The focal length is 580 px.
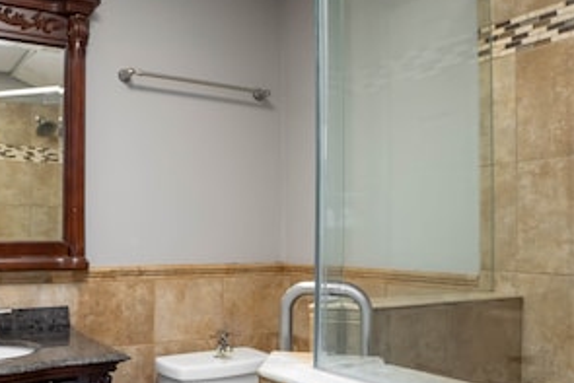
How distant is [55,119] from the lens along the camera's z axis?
205 centimetres

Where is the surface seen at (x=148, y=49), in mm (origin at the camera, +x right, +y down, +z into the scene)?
(-560, -564, 2318)

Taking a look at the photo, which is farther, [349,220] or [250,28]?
[250,28]

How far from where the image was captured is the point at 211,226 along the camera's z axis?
2453 mm

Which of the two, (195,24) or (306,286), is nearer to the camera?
(306,286)

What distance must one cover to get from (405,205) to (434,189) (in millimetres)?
203

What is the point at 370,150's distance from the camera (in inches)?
62.5

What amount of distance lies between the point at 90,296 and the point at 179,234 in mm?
455

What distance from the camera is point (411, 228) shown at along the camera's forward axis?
1.86 meters

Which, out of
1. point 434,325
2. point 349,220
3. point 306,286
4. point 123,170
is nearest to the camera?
point 306,286

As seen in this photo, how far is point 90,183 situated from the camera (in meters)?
2.14

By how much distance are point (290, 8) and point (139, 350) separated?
64.6 inches

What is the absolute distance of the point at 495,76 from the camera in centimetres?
213

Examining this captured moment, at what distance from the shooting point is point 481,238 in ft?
6.71

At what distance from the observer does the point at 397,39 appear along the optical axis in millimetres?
1939

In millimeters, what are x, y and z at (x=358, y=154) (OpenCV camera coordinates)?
(158, -82, 1414)

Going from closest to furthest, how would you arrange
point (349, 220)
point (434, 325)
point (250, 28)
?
point (349, 220) < point (434, 325) < point (250, 28)

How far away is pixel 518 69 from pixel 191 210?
4.17ft

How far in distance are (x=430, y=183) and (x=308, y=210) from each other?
677mm

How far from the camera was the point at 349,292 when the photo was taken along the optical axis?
960 millimetres

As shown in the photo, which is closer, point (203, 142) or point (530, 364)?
point (530, 364)

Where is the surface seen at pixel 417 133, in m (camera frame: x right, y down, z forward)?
(0.40, -0.18, 1.97)

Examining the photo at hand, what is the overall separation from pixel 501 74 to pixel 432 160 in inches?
15.1
